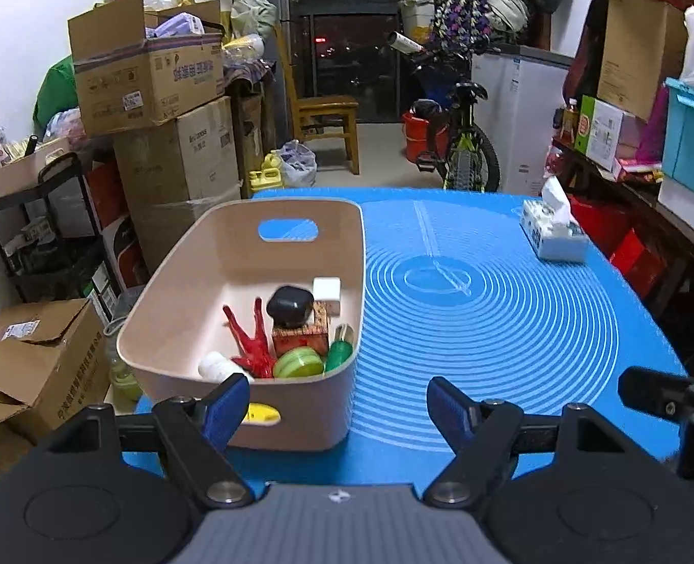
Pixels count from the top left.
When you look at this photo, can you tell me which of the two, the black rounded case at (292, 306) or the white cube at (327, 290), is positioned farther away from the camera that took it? the white cube
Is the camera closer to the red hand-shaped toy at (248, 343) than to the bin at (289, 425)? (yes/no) no
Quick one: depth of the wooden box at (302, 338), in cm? roughly 38.0 centimetres
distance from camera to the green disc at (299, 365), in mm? roughly 333 millimetres
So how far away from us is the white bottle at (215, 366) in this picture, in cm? roughly 35.0 centimetres
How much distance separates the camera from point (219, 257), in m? roughly 0.484 metres
